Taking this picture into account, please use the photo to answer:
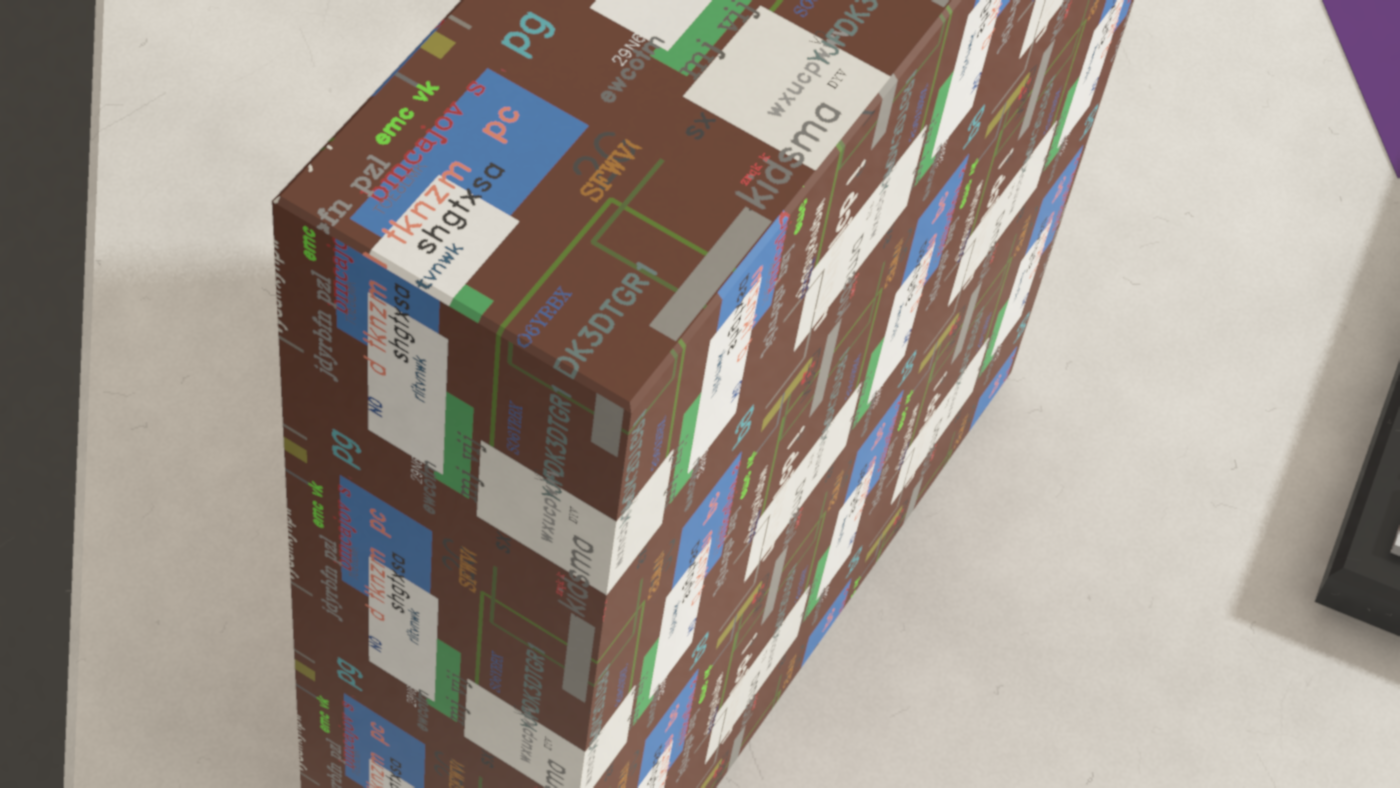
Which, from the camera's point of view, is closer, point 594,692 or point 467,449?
point 467,449

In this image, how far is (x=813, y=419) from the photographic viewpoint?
0.443 m

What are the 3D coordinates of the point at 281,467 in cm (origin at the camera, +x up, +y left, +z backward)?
(-1.4, 8.2, -57.0)

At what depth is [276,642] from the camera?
54.9cm

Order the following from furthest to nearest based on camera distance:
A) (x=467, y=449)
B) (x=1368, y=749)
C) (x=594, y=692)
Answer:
(x=1368, y=749) > (x=594, y=692) > (x=467, y=449)

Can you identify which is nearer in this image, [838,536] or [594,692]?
[594,692]

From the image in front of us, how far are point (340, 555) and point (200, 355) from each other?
17.1 cm

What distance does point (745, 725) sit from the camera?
1.748ft

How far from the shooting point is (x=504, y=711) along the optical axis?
427mm

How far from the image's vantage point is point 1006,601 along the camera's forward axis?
1.865 ft

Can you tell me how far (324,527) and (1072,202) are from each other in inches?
9.99

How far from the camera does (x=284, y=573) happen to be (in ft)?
1.827

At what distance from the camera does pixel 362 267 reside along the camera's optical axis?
35.7cm

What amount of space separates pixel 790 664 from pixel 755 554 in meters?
0.088

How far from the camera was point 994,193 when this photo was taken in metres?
0.478

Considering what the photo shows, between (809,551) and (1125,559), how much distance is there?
0.102 m

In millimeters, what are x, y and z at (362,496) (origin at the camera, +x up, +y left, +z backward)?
(-14, 47, -403)

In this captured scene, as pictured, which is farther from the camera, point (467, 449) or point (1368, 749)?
point (1368, 749)

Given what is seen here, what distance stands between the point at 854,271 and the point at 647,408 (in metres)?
0.072

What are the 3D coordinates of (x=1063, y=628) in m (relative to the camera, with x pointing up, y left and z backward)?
(-0.046, -0.071, -0.566)

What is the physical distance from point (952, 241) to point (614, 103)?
111 mm

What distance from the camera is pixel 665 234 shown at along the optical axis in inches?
14.15

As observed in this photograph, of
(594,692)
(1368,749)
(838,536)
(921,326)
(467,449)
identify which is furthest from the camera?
(1368,749)
